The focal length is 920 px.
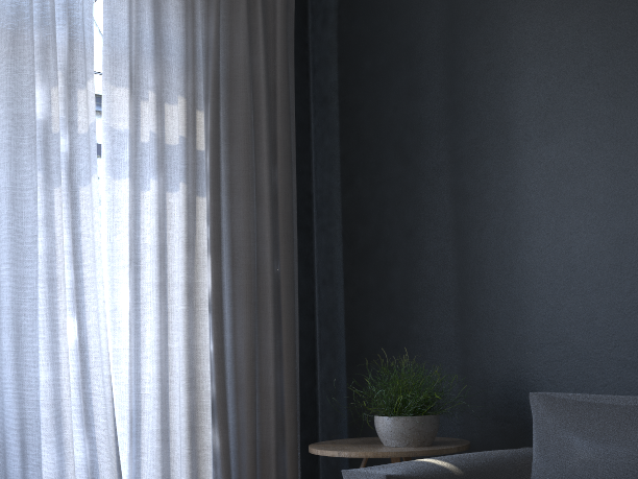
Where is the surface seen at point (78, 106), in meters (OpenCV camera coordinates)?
(-0.87, -0.48, 3.38)

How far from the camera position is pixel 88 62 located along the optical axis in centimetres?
349

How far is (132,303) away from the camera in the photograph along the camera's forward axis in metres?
3.45

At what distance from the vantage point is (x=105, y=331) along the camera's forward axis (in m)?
3.39

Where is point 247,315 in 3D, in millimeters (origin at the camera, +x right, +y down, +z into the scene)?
(-291, 312, 3783)

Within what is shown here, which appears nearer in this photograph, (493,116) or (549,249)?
(549,249)

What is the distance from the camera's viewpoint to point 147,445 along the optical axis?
342 cm

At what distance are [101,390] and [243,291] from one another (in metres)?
0.75

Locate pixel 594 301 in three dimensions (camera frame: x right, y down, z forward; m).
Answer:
(0.96, 0.21, 3.20)

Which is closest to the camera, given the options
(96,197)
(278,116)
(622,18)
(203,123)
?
(622,18)

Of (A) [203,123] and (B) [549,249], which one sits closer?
(B) [549,249]

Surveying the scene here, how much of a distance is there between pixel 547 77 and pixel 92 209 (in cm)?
174

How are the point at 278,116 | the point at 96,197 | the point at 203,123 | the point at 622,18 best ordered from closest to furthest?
the point at 622,18
the point at 96,197
the point at 203,123
the point at 278,116

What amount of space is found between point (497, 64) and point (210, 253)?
1.35 m

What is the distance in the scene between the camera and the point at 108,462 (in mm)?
3272

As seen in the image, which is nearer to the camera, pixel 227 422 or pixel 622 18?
pixel 622 18

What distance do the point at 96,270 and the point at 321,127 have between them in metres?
1.44

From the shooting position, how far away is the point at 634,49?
124 inches

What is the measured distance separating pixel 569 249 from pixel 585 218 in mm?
126

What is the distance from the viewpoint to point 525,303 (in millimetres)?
3418

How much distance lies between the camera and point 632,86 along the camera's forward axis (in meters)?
3.15

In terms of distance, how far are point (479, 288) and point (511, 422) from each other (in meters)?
0.53

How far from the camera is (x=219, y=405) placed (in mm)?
3644
